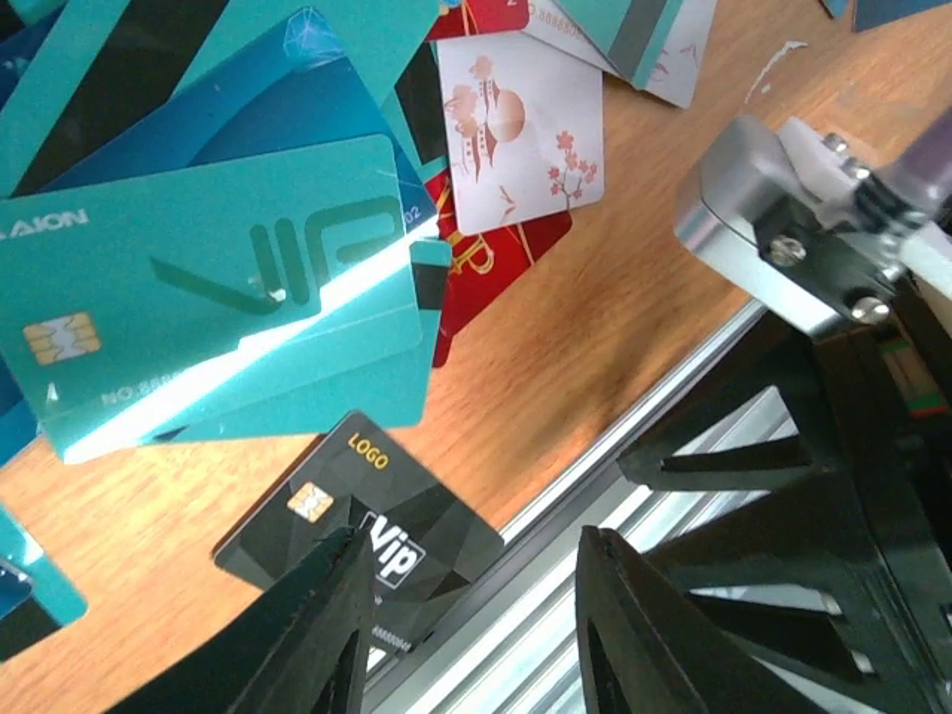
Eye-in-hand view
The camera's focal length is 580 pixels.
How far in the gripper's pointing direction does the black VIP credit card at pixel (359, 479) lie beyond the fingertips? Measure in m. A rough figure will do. 0.06 m
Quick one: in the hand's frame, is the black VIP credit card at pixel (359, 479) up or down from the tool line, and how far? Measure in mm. 32 mm down
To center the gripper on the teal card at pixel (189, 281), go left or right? left
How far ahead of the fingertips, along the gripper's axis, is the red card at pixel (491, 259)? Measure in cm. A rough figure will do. 9 cm
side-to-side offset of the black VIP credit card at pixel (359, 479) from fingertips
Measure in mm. 33 mm to the left
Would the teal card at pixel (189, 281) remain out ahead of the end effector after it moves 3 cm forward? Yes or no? yes
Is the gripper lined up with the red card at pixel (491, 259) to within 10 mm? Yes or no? no
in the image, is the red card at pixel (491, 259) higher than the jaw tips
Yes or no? yes
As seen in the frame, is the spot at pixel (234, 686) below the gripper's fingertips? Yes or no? yes
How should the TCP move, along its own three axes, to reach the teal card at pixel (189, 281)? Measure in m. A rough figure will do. 0.06 m to the left, 0.03 m up, 0.04 m forward
